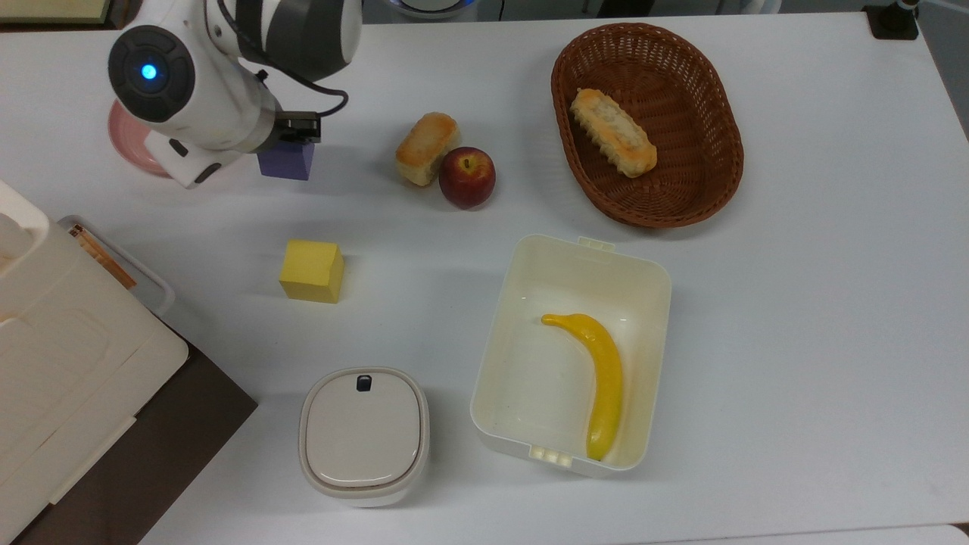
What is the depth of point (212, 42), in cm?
55.8
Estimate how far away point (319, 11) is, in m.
0.54
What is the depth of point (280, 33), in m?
0.55
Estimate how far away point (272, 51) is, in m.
0.56
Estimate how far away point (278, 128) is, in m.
0.73
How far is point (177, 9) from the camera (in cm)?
52.1
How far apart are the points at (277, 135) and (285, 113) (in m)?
0.03
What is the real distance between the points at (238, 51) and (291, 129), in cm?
18.6
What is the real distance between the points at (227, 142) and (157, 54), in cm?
13.0
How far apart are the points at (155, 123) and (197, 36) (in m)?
0.08
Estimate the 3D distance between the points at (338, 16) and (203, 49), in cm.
10.9
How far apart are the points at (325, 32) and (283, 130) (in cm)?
22.9
